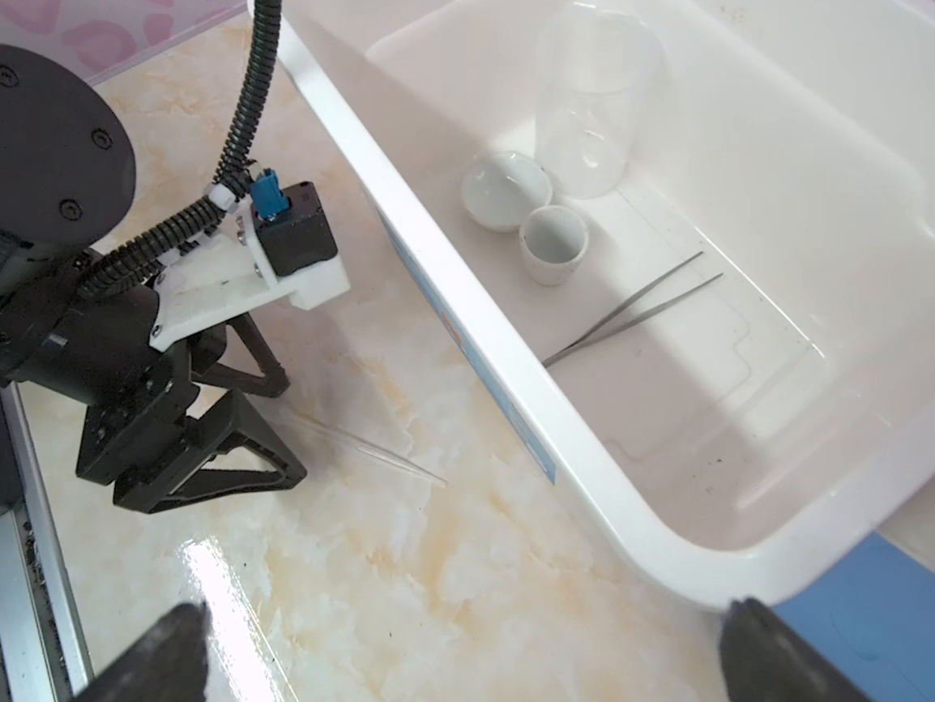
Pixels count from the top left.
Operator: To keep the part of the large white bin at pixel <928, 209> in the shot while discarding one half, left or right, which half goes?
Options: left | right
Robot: left
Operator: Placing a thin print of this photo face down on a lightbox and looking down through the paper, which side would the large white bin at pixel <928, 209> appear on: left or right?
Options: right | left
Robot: left
